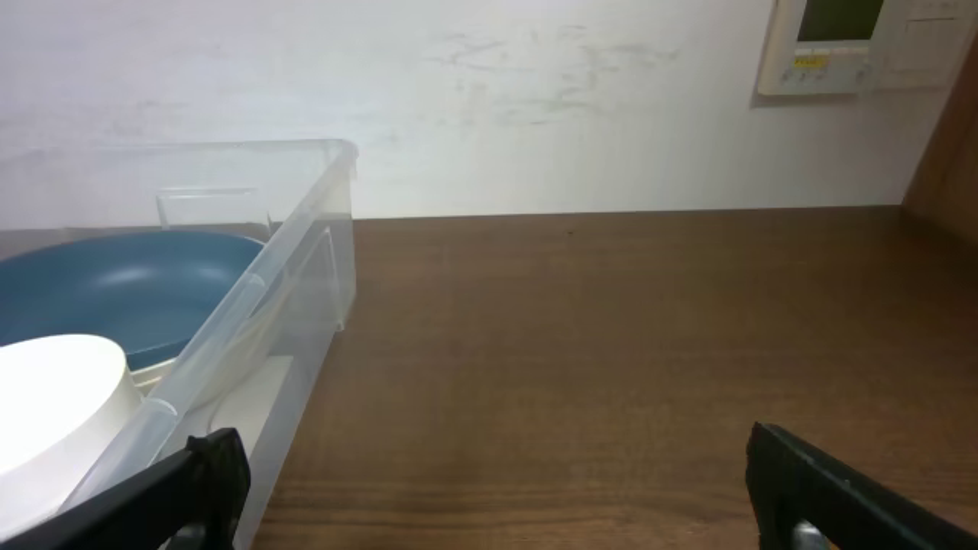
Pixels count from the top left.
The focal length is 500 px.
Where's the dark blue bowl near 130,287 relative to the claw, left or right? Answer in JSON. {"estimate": "left"}
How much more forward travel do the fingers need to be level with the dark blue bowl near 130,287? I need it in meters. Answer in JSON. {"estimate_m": 0.291}
